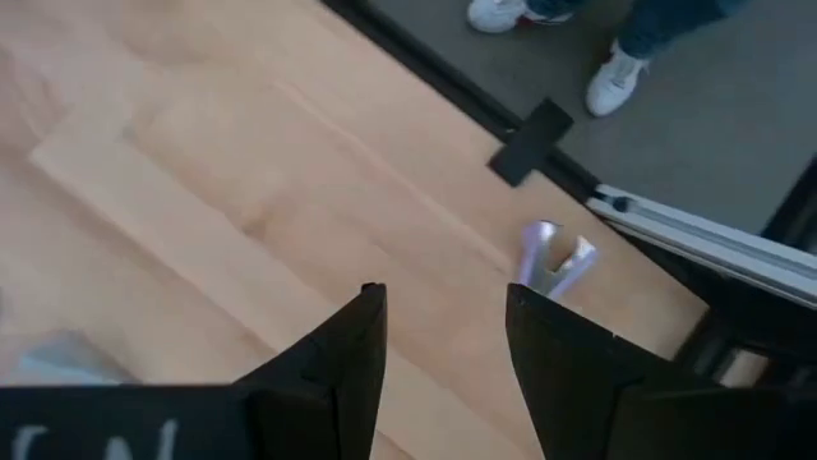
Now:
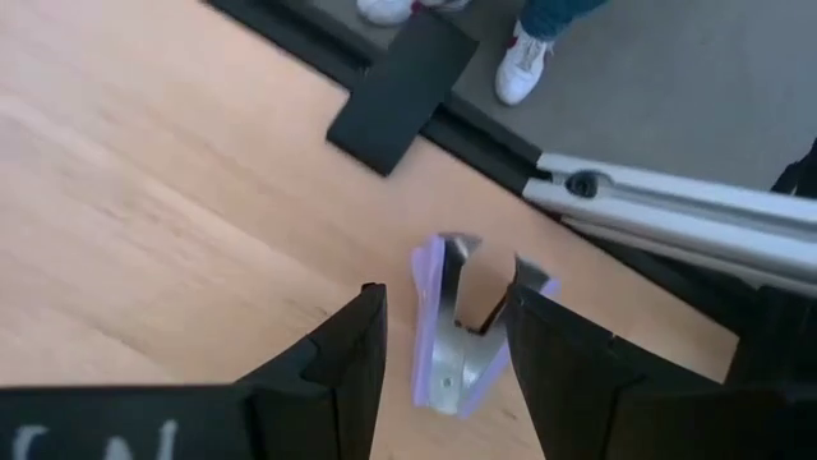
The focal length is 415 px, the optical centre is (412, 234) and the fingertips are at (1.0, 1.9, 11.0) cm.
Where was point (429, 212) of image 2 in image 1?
[534, 208]
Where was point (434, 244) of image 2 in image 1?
[539, 224]
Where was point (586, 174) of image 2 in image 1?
[624, 199]
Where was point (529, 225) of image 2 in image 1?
[587, 221]
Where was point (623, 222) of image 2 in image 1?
[644, 229]
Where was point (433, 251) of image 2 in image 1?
[538, 227]
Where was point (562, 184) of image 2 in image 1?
[609, 203]
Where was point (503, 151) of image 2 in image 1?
[579, 179]
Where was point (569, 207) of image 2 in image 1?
[612, 216]
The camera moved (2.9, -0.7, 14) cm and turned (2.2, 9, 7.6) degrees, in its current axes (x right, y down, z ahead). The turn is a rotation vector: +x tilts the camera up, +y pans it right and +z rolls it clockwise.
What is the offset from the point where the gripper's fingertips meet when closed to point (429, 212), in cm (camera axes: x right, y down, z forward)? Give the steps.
Match in image 1: (534, 208)
Lens distortion: small
With the camera's turn undone = (534, 208) rotated by (-2.2, -9, -7.6) degrees = (462, 213)
Disparity in x = 462 - 429 = 33 px
Pixels from centre = 462 - 412 = 50 px
Depth = (focal length * move right - pixels from centre * move ahead) / disparity = (415 * 2.9 - 50 * 14) / 33 = (1203.5 - 700) / 33 = 503.5 / 33 = 15.3 cm
Right of the camera = (x - centre x) * depth / focal length = (429 - 412) * 15.3 / 415 = 0.6 cm
Down from the camera = (y - centre y) * depth / focal length = (212 - 234) * 15.3 / 415 = -0.8 cm
From the fingertips = (right, down, depth) - fingertips = (0.6, -0.8, 15.3) - (1.0, 1.9, 11.0) = (-0.4, -2.7, 4.3) cm
If I closed now, would that point be between the fingertips? no
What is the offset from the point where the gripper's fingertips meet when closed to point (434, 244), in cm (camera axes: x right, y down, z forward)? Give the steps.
Match in image 1: (539, 224)
Lens distortion: small
With the camera's turn undone = (539, 224) rotated by (-2.2, -9, -7.6) degrees = (469, 228)
Disparity in x = 469 - 434 = 35 px
Pixels from centre = 469 - 412 = 57 px
Depth = (focal length * move right - pixels from centre * move ahead) / disparity = (415 * 2.9 - 57 * 14) / 35 = (1203.5 - 798) / 35 = 405.5 / 35 = 11.6 cm
Right of the camera = (x - centre x) * depth / focal length = (434 - 412) * 11.6 / 415 = 0.6 cm
Down from the camera = (y - centre y) * depth / focal length = (244 - 234) * 11.6 / 415 = 0.3 cm
From the fingertips = (right, down, depth) - fingertips = (0.6, 0.3, 11.6) - (1.0, 1.9, 11.0) = (-0.4, -1.6, 0.6) cm
If I closed now, would that point be between the fingertips? maybe
